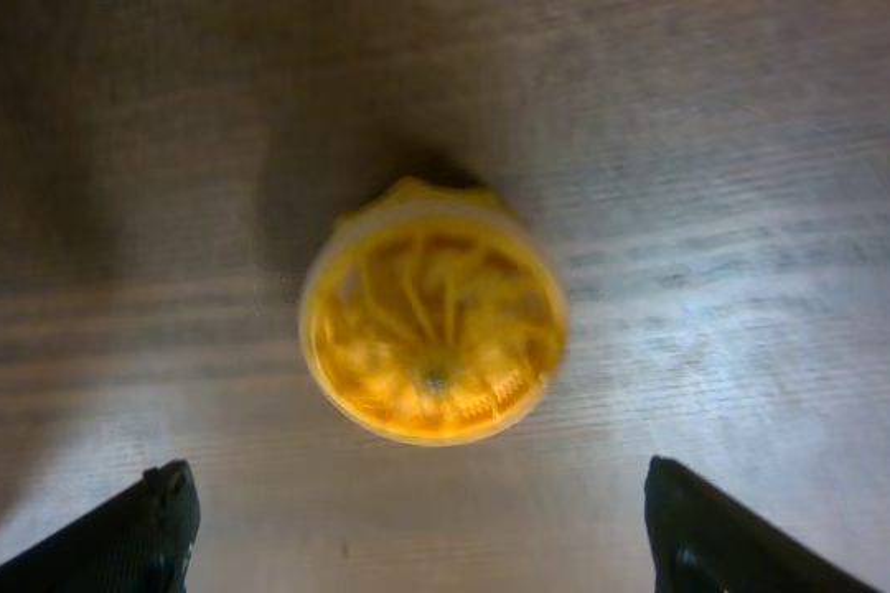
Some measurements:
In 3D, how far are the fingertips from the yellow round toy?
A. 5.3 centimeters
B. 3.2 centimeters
B. 3.2 centimeters
